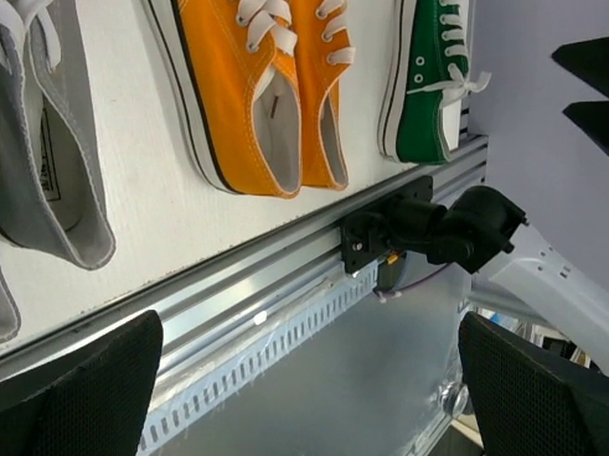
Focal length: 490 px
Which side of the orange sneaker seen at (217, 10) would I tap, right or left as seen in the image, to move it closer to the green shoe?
left
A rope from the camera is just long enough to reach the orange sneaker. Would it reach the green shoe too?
no
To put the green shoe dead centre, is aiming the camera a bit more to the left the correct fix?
no
